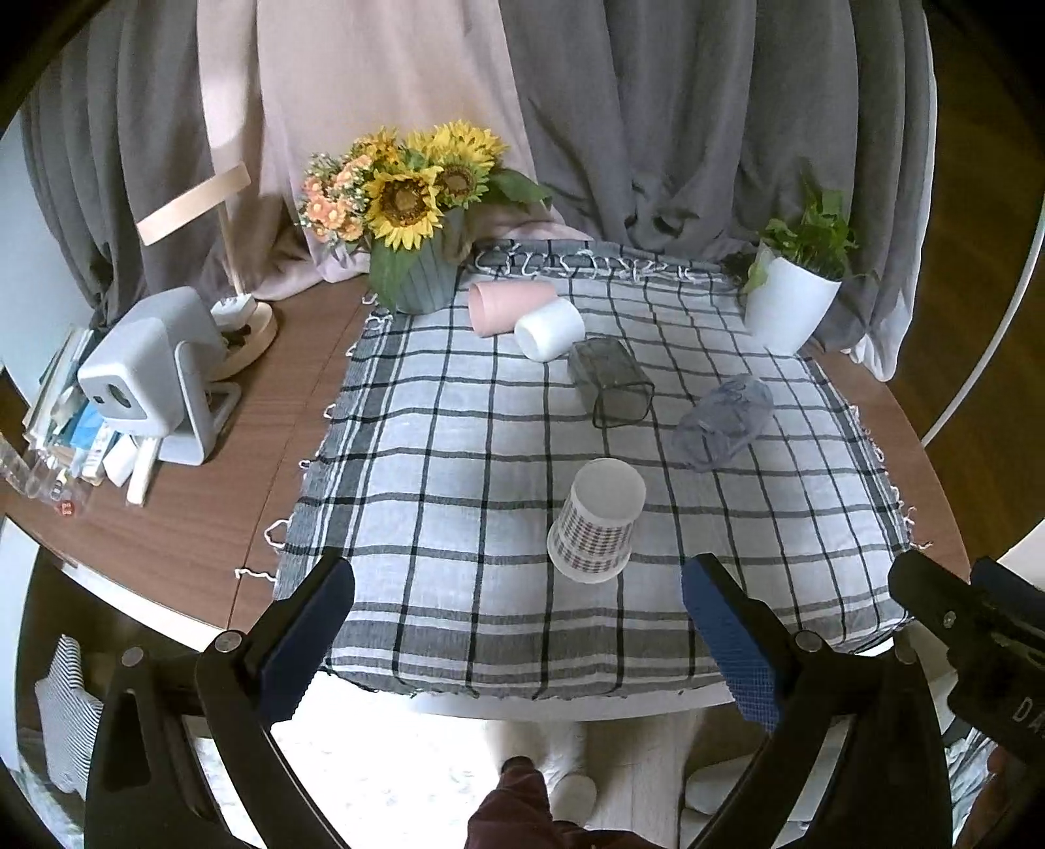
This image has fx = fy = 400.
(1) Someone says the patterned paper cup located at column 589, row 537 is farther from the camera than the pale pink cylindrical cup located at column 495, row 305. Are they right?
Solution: no
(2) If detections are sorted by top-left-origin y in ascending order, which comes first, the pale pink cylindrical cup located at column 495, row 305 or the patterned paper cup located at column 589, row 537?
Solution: the pale pink cylindrical cup
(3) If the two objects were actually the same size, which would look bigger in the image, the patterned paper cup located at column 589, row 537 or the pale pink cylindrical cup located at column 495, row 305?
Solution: the patterned paper cup
